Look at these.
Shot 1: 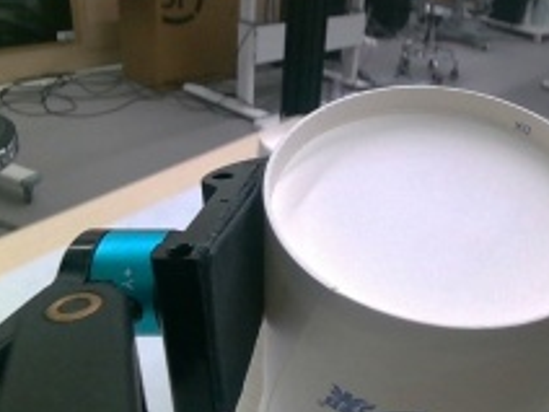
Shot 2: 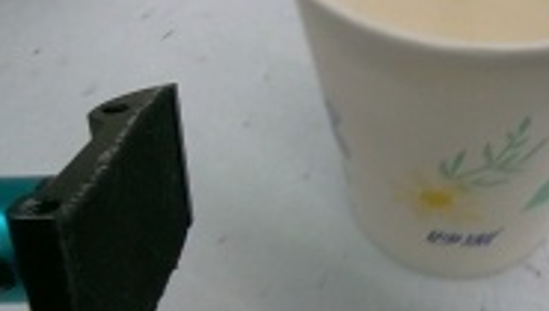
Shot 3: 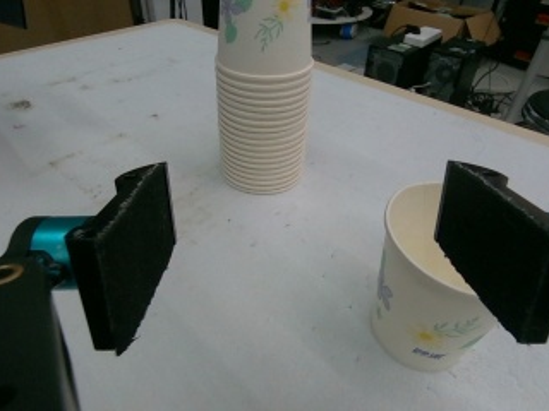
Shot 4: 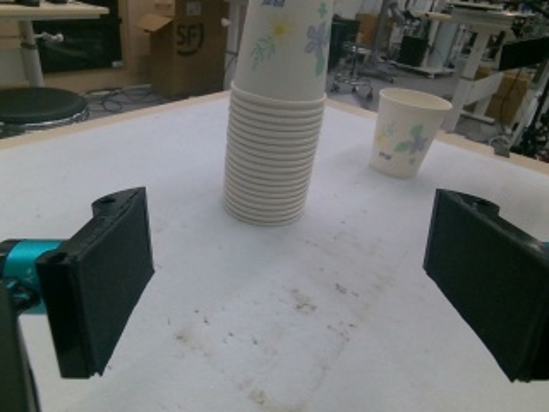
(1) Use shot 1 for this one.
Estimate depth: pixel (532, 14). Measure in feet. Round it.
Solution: Pixel (532, 14) sits about 13ft away.
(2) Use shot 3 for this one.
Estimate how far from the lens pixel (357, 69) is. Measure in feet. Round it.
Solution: That's 8ft.
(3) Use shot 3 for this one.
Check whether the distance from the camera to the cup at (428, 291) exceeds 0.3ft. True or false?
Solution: true
